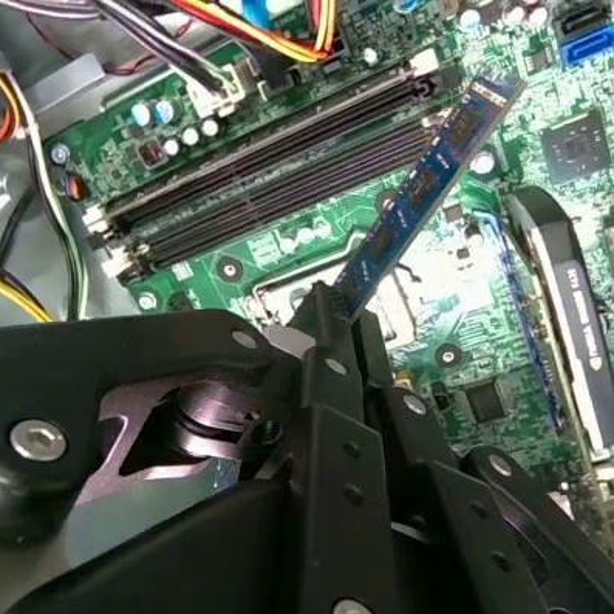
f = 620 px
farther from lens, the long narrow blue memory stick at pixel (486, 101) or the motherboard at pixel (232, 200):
motherboard
